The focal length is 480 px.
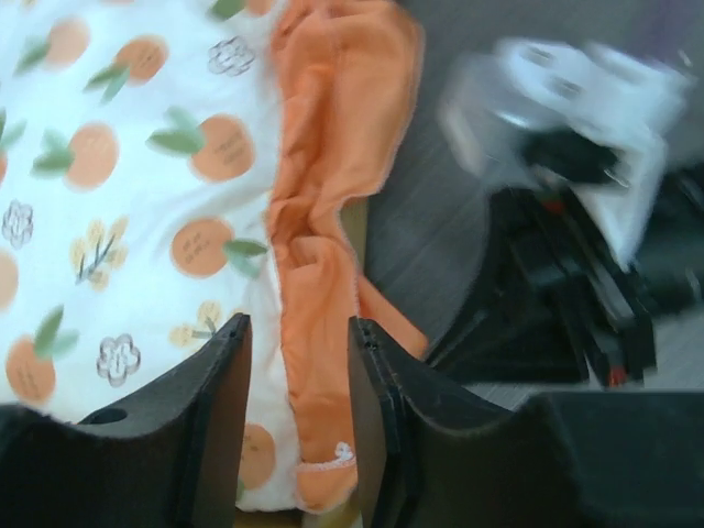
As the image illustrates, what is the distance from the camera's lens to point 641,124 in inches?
5.16

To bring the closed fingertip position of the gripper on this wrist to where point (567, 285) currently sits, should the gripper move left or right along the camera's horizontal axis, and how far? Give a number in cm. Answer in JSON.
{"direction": "right", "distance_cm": 8.9}

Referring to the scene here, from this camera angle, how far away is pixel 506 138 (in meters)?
0.137

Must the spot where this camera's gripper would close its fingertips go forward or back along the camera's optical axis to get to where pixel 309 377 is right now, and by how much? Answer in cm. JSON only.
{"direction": "forward", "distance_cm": 10.0}

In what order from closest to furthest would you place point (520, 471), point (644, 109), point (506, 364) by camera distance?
1. point (520, 471)
2. point (644, 109)
3. point (506, 364)

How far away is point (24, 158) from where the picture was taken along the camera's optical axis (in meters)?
0.261

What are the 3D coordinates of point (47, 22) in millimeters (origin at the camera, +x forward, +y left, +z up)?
(282, 192, 152)

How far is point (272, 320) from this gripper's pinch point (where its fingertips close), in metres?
0.111

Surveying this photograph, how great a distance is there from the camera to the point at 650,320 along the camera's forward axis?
0.176 metres

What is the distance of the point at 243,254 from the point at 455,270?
0.543 ft

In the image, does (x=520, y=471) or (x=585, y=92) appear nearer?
(x=520, y=471)

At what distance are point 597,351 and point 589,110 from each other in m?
0.108

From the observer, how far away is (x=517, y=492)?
0.042 m

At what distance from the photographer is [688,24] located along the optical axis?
333 millimetres

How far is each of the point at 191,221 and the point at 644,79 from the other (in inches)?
8.02

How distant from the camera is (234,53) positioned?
275 mm

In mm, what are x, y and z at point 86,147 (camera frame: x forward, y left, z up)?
(255, 150, 65)

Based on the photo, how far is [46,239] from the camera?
25.5cm

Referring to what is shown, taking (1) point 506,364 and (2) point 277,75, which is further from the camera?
(2) point 277,75

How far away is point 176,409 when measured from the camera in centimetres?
7.3

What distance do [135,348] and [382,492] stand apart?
0.612 feet

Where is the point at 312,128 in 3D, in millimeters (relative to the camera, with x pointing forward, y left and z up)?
(288, 24, 83)

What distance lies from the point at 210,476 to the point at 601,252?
148 millimetres

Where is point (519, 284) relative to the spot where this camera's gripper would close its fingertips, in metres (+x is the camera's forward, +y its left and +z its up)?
(0.045, -0.081, 0.011)

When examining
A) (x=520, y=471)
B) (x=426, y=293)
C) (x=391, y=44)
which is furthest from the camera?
(x=426, y=293)

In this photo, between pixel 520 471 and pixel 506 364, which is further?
pixel 506 364

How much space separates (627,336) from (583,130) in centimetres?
9.2
